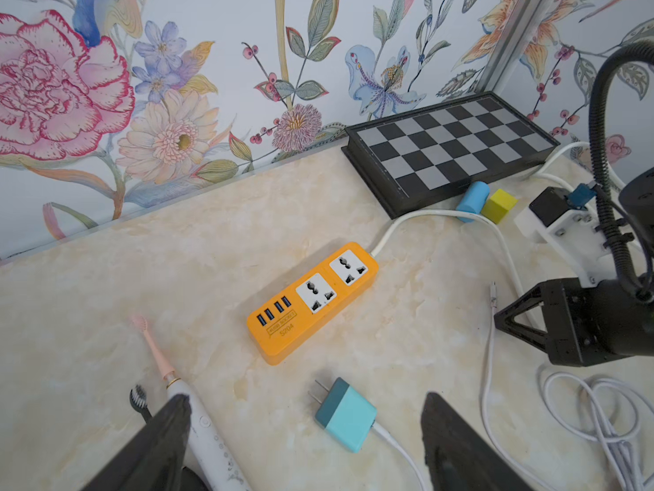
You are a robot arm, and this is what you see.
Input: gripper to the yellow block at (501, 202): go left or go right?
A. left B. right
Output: B
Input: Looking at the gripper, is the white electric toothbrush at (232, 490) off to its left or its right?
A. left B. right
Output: A
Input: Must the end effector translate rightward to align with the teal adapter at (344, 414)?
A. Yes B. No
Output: A
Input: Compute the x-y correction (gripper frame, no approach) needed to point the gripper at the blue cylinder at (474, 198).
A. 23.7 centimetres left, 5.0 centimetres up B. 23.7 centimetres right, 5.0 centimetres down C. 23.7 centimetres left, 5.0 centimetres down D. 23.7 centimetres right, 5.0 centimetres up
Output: B
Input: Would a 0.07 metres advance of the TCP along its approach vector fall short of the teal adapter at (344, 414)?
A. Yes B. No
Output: A
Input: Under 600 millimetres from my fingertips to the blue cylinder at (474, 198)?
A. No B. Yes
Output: B
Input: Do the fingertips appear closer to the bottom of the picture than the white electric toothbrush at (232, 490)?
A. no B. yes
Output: A
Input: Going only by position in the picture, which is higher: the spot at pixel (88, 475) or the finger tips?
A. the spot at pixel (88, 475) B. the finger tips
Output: B
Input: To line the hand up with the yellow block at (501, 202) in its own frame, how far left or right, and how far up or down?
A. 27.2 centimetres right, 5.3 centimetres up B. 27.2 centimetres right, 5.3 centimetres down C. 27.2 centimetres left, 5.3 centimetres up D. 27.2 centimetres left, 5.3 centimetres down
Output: B
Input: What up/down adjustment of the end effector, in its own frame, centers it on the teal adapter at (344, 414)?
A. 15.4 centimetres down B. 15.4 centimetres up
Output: A
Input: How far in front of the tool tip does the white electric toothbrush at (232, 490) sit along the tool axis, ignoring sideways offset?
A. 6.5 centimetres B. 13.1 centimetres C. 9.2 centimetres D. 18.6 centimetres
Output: A
